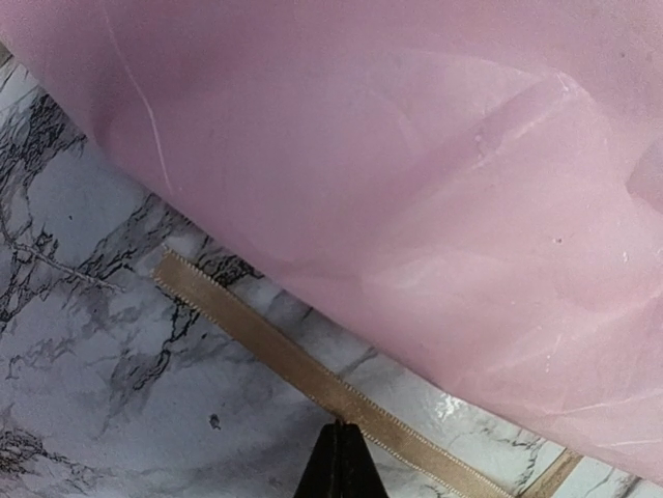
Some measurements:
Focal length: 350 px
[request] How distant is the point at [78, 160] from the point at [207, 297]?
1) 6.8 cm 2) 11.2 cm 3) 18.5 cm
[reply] 1) 6.8 cm
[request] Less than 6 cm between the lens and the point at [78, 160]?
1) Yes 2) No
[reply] 2) No
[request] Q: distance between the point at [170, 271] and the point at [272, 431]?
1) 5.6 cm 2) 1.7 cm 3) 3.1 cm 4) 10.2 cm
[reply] 1) 5.6 cm
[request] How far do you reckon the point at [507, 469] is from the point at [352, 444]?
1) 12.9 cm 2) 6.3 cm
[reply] 2) 6.3 cm
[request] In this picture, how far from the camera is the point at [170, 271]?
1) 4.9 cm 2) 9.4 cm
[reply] 2) 9.4 cm
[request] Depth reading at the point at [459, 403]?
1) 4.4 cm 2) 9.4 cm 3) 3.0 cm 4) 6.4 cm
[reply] 2) 9.4 cm
